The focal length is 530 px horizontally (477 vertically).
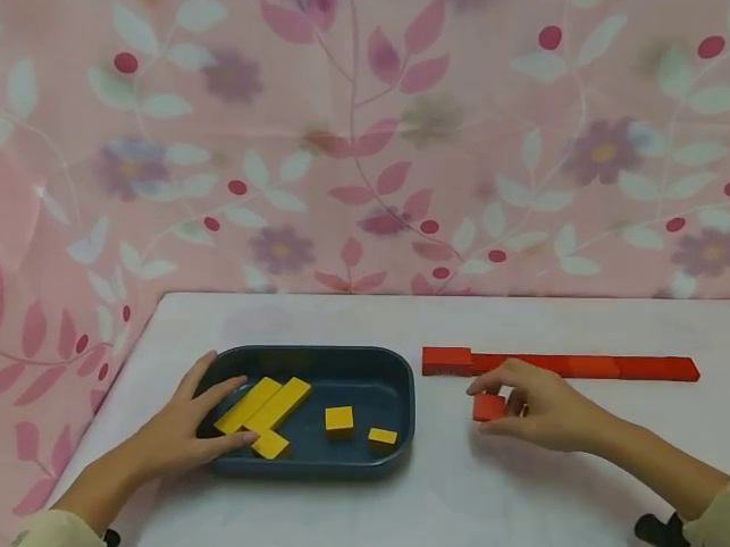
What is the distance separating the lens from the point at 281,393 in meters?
0.64

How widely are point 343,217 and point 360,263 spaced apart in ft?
0.30

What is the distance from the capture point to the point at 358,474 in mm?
570

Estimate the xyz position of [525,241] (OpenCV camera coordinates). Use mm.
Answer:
(215, -48, 713)

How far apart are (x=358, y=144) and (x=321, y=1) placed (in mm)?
168

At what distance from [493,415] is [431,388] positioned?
0.11 m

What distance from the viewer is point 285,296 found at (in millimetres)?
811

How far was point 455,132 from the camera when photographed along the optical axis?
0.61 metres

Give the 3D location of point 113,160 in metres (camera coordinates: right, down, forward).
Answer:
(-0.308, -0.154, 0.645)

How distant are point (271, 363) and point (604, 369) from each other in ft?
1.34

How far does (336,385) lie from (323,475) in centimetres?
11.8

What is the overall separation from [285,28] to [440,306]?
449 mm

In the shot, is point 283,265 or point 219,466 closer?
point 219,466

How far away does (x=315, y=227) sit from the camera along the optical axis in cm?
71.9

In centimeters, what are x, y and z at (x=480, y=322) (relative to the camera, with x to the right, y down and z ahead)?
(15.8, 7.4, 73.1)

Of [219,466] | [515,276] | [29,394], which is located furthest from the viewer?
[515,276]

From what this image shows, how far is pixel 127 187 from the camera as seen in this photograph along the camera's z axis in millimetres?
676

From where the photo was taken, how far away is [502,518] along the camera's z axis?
52.8 cm

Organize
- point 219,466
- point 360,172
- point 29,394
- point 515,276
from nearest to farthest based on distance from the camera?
point 29,394
point 219,466
point 360,172
point 515,276

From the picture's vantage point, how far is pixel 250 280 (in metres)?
0.80

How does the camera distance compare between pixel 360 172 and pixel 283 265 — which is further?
pixel 283 265

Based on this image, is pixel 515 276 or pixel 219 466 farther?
pixel 515 276

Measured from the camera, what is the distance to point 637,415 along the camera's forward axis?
0.58 m
